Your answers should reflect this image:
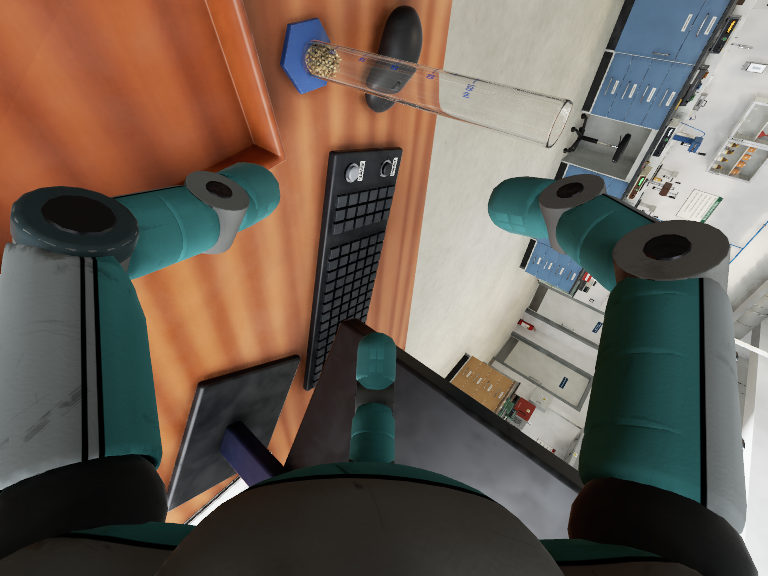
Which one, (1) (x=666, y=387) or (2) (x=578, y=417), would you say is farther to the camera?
(2) (x=578, y=417)

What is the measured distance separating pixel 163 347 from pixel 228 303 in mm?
79

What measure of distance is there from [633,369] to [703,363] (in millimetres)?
11

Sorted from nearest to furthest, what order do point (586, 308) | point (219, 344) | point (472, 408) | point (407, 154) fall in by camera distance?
point (472, 408)
point (219, 344)
point (407, 154)
point (586, 308)

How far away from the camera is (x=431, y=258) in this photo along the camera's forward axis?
9.203ft

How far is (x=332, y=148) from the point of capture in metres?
0.43

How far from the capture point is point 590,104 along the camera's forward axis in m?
4.12

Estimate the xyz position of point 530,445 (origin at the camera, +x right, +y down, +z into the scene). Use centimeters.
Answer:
(13.4, 14.4, 32.7)

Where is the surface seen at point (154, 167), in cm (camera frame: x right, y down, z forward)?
(-18.1, -9.5, 28.4)

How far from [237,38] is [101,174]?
139 mm

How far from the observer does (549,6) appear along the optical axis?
7.666 feet

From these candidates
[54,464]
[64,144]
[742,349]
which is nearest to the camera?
[54,464]

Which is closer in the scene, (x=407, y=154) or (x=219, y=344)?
(x=219, y=344)

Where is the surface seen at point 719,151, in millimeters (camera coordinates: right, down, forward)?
(4920, -2002, 5265)

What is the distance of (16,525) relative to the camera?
0.05 meters

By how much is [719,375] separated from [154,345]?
0.43 metres

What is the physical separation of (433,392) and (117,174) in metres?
0.33

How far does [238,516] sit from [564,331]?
10.10 meters

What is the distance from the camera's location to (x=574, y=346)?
9041mm

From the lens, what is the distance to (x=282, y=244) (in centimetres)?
44.3

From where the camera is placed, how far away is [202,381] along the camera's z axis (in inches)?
17.35

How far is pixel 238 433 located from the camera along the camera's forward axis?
1.632 ft

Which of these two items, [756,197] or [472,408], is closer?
[472,408]
